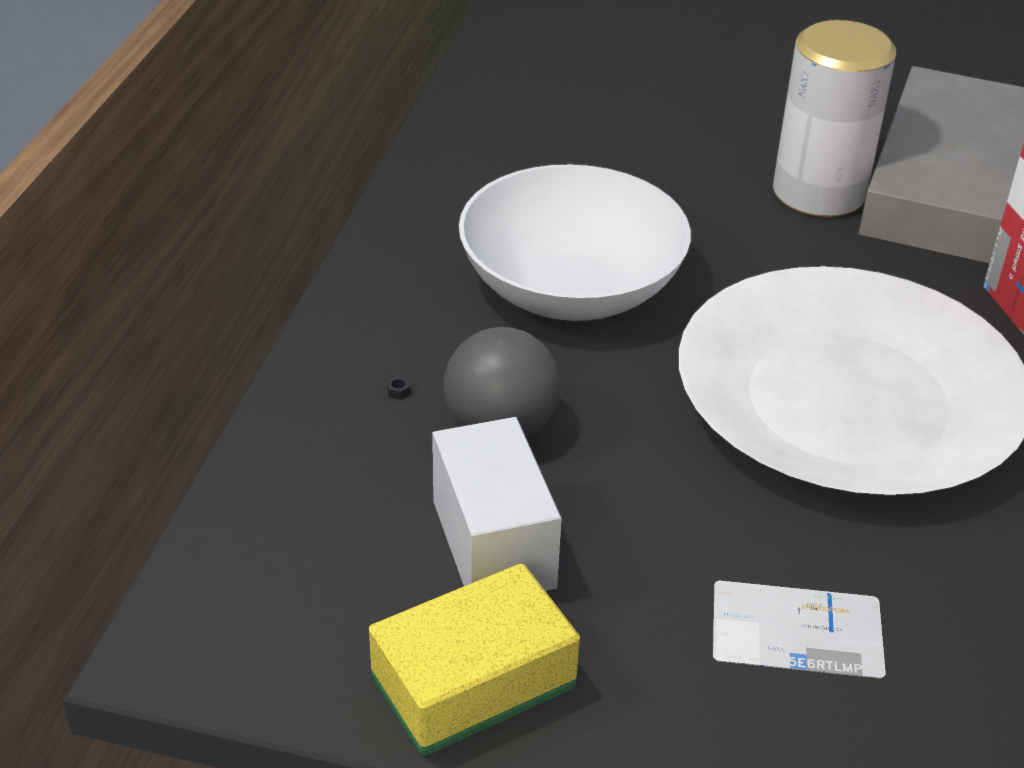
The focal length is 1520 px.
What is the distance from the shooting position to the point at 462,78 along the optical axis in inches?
47.35

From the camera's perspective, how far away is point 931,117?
1.10 m

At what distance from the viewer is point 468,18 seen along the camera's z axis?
1280 mm

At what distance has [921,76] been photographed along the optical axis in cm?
114.8

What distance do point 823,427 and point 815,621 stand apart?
5.84 inches

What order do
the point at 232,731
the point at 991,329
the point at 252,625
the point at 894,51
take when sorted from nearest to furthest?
the point at 232,731 < the point at 252,625 < the point at 991,329 < the point at 894,51

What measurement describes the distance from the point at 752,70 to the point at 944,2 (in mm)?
223

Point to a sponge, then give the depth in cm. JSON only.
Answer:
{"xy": [473, 658], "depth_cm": 71.2}

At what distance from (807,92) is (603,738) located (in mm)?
486

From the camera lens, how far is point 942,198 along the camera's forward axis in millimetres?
1022

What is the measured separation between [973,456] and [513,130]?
45.1 centimetres

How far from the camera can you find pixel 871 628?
781 mm

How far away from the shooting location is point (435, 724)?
0.70 metres

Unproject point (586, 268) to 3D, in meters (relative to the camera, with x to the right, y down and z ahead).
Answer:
(0.049, -0.077, 1.007)

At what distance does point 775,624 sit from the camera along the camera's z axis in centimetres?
78.2

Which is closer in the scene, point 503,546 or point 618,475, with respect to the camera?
point 503,546

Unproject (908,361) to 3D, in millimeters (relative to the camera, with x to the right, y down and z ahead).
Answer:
(246, -14, 941)

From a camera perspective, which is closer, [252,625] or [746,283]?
[252,625]

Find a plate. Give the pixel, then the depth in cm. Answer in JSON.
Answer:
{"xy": [854, 380], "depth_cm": 92.6}
